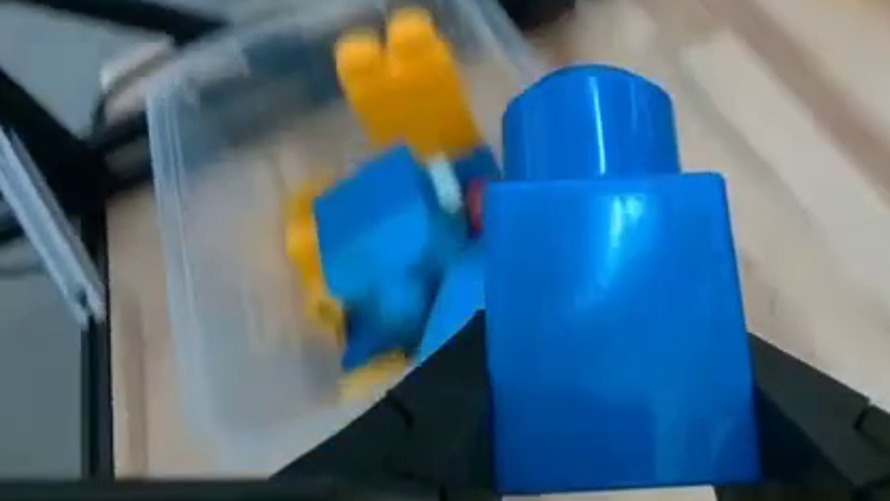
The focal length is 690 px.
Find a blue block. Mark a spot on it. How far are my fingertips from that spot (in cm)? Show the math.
Where the fingertips would meet: pixel (608, 344), depth ≈ 10.9 cm
Blue block: pixel (614, 316), depth ≈ 8.3 cm
Forward = object depth - fingertip depth = 8.3 - 10.9 = -2.6 cm
Right of the fingertips ≈ -0.2 cm
Down from the fingertips ≈ -0.8 cm
Straight-line distance = sqrt(forward^2 + right^2 + down^2) = sqrt((-2.6)^2 + (-0.2)^2 + (-0.8)^2) = 2.7 cm
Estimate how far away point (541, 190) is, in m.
0.087
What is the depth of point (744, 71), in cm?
50.3
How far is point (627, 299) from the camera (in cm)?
8.3
